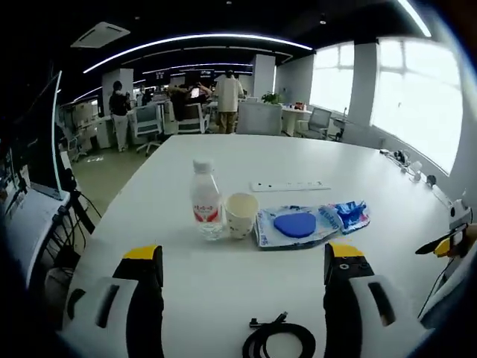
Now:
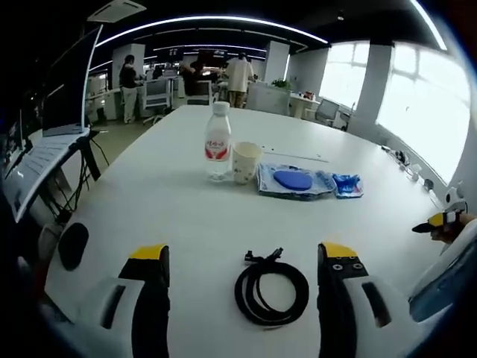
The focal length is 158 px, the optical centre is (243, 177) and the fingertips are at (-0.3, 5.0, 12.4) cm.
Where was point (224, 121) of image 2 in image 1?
[209, 178]
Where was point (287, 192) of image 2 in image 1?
[290, 243]
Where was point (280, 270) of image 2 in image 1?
[286, 329]
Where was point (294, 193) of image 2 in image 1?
[298, 243]
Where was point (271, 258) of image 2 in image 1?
[276, 322]
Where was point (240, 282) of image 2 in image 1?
[247, 347]
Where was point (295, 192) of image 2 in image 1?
[299, 242]
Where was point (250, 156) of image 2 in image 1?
[245, 216]
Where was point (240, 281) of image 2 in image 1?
[247, 346]
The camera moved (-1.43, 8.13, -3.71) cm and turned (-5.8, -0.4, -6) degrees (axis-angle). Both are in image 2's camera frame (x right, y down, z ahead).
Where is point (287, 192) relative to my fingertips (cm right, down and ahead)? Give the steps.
Same point in image 1: (290, 243)
Lens distortion: too large to triangulate
Depth by eye ≈ 34.6 cm
Right of the camera ≈ 9.9 cm
Down from the camera ≈ 3.3 cm
From the fingertips = (right, down, depth) - fingertips = (9.9, 3.3, 34.6) - (-0.3, 5.0, 12.4) = (10.2, -1.7, 22.2) cm
If I closed now, would that point be between the fingertips? no
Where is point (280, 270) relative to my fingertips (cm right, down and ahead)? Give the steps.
Same point in image 1: (286, 329)
Lens distortion: too large to triangulate
Depth by eye ≈ 20.3 cm
Right of the camera ≈ 5.6 cm
Down from the camera ≈ 14.0 cm
From the fingertips = (right, down, depth) - fingertips = (5.6, 14.0, 20.3) - (-0.3, 5.0, 12.4) = (5.9, 9.0, 7.9) cm
If I closed now, would that point be between the fingertips? no
